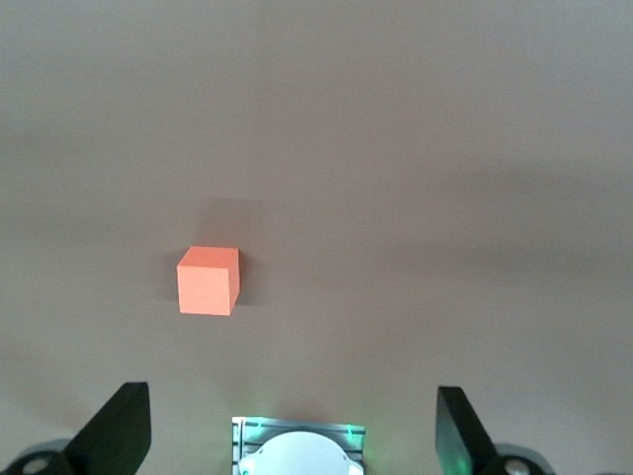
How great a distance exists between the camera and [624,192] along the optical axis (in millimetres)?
572

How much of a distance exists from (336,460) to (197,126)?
1.644 ft

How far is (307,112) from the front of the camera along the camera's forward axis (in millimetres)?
551

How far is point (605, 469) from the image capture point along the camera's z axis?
73.8cm

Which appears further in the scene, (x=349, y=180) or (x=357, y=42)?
(x=349, y=180)

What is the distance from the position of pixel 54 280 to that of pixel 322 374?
37.9cm

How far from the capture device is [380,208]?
0.592m

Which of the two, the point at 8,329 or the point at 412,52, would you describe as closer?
the point at 412,52

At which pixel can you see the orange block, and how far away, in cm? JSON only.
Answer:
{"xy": [207, 281], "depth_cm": 57.6}

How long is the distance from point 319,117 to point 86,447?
478 millimetres

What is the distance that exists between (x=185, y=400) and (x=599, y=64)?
2.249ft

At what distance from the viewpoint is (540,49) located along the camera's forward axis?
514 mm

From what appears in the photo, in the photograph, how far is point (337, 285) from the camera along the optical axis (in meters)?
0.636

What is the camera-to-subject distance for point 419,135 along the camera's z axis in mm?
556

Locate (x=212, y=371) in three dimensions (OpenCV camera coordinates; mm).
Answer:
(-146, 187, 696)

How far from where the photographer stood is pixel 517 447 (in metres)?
0.725

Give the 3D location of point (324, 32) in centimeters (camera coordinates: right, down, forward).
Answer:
(0.9, -22.2, 51.7)

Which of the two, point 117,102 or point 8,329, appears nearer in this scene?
point 117,102
